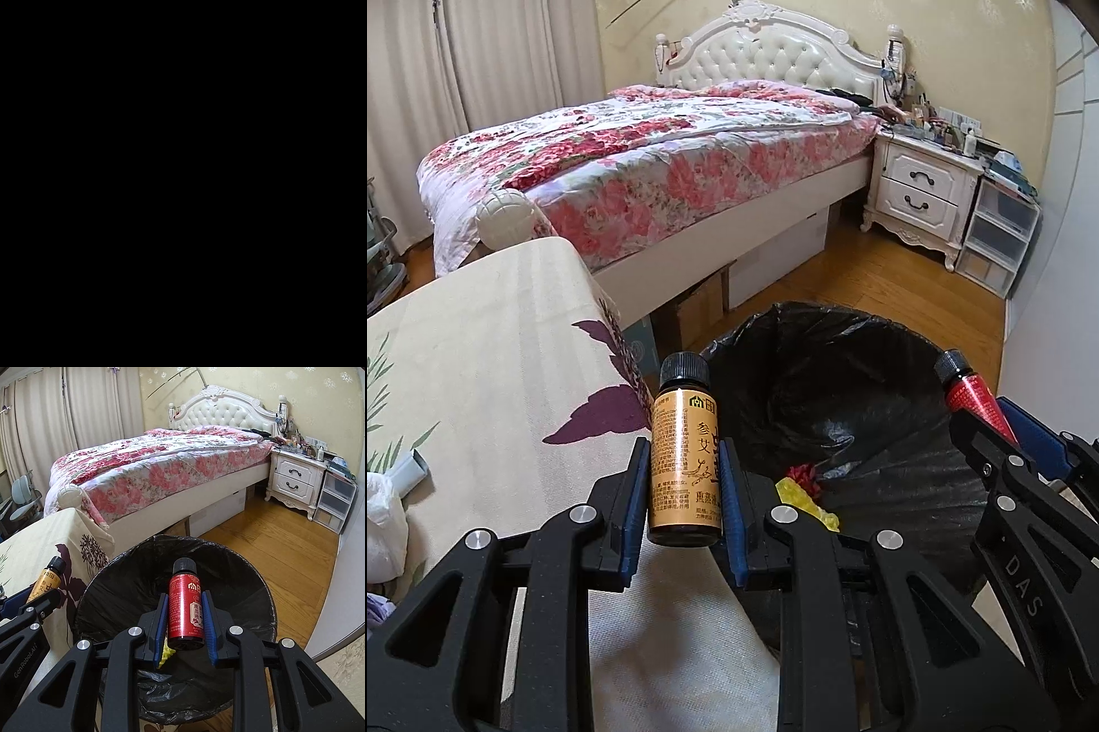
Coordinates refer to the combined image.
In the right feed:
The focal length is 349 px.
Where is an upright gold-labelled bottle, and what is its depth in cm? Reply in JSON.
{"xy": [685, 472], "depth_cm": 9.9}
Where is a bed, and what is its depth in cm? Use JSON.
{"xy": [661, 147], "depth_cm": 60.7}
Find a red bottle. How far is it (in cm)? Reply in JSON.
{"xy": [971, 394], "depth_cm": 11.5}
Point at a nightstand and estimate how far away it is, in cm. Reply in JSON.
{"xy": [920, 191], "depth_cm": 116.6}
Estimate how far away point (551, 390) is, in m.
0.16
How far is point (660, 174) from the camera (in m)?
0.61
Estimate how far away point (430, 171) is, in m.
1.08
